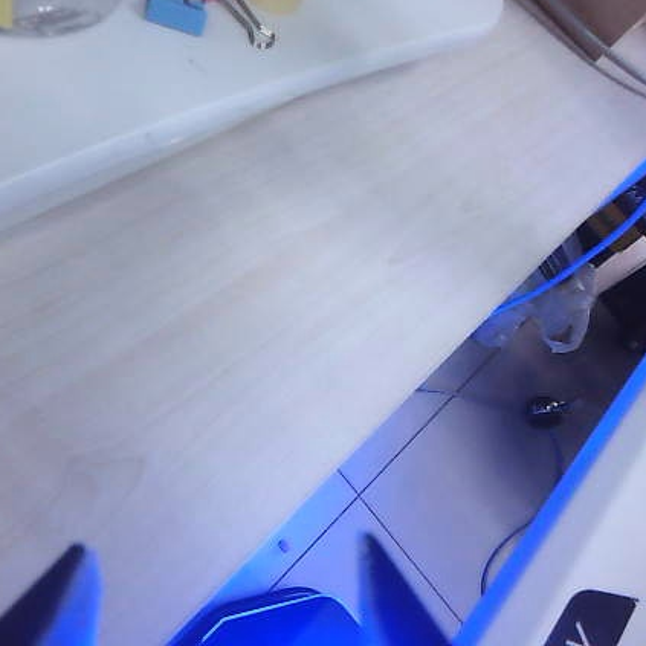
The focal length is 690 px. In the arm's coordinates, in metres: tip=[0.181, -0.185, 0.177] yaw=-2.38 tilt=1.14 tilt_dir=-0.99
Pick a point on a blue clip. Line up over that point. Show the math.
Blue clip: pixel (170, 11)
Where the gripper would land: below the image
Offset right in the image ~ -0.013 m
Offset up in the image ~ 0.246 m
Image right, in the arm's axes = (cos(yaw), sin(yaw)) = (cos(-2.38), sin(-2.38)) = (-0.724, -0.690)
Image up, in the arm's axes = (-sin(yaw), cos(yaw)) = (0.690, -0.724)
Move = offset right * image right + offset up * image up = -0.013 * (-0.724, -0.690) + 0.246 * (0.690, -0.724) = (0.179, -0.169) m
Target = tip + move = (0.181, -0.185) + (0.179, -0.169) = (0.360, -0.354) m
Length of the move = sqrt(0.179**2 + (-0.169)**2) = 0.246 m
Already lined up (within 0.02 m)? 0.246 >= 0.02, so no
